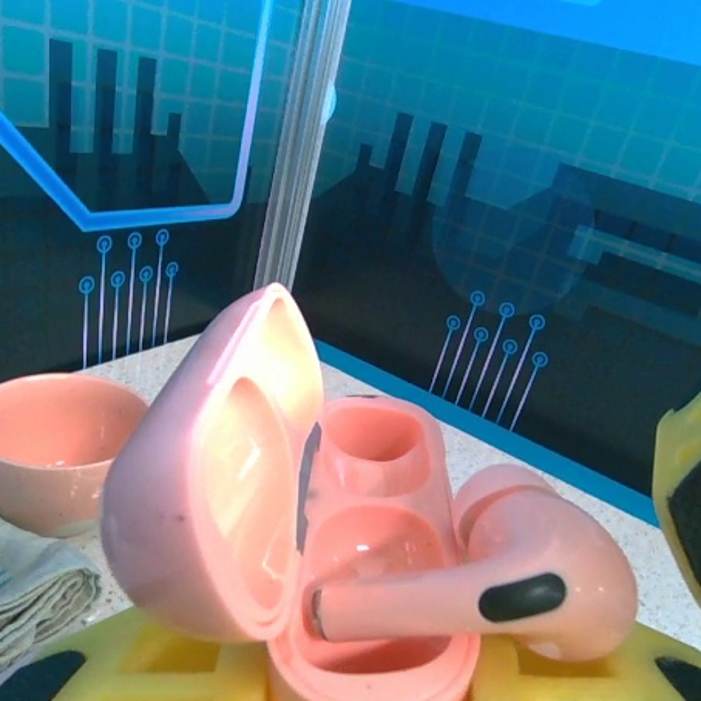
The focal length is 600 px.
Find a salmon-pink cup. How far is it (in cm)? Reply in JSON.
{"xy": [44, 436], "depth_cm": 43.6}
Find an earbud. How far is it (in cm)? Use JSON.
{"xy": [548, 579], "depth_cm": 5.5}
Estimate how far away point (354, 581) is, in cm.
6.3
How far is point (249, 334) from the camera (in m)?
0.075
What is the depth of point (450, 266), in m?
0.703
